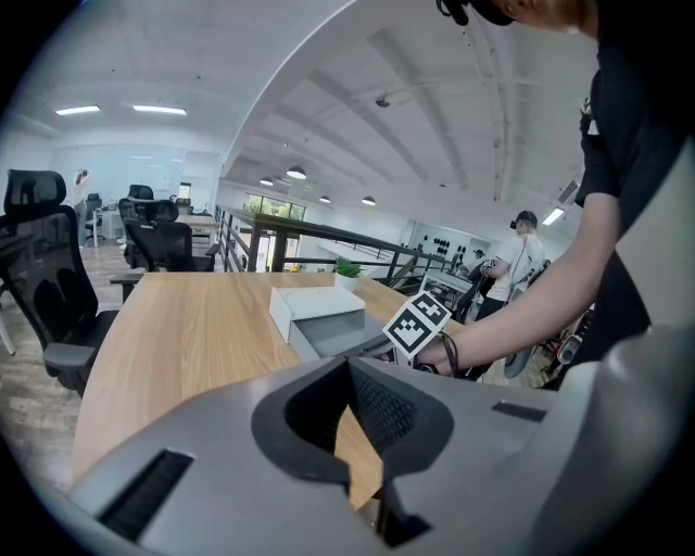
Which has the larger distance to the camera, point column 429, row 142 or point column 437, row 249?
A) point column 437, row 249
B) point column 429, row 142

A

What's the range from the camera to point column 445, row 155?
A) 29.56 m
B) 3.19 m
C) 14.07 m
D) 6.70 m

B

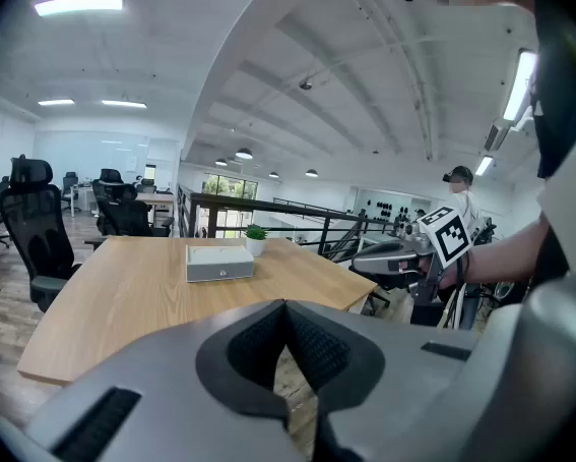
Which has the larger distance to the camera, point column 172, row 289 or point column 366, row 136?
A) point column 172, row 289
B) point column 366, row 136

B

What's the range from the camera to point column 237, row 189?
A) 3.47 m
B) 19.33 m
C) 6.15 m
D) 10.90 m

C

